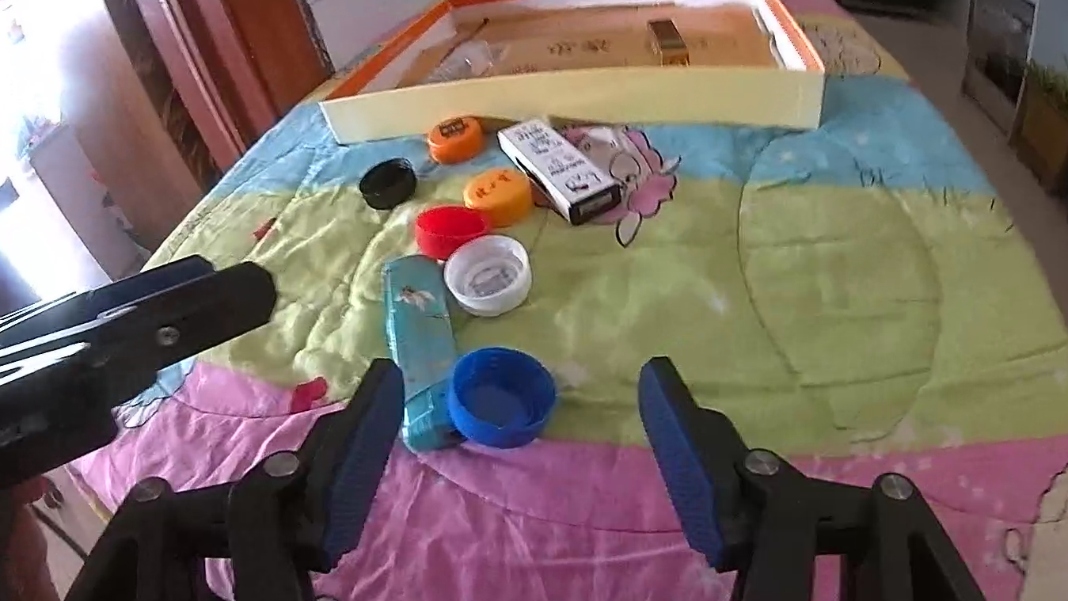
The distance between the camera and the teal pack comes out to 6.2 in.
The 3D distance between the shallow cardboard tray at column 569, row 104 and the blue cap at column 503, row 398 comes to 6.6 in.
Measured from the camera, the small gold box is 11.0 in away.
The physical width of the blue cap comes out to 1.2 in.
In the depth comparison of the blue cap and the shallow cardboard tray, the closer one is the blue cap.
